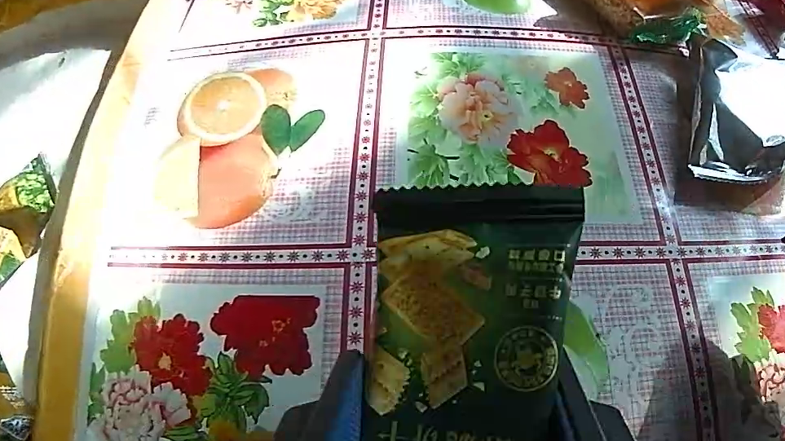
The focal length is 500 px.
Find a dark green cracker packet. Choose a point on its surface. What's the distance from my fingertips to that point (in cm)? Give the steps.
Where the fingertips would meet: at (449, 369), depth ~ 13.1 cm
Dark green cracker packet: at (475, 265), depth ~ 11.3 cm
Ahead = object depth - fingertip depth = 11.3 - 13.1 = -1.8 cm
Right of the fingertips ~ 0.6 cm
Down from the fingertips ~ -2.9 cm
Straight-line distance = sqrt(ahead**2 + right**2 + down**2) = sqrt((-1.8)**2 + 0.6**2 + (-2.9)**2) = 3.5 cm
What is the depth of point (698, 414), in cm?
15.7
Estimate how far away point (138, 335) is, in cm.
16.1
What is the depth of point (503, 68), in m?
0.227
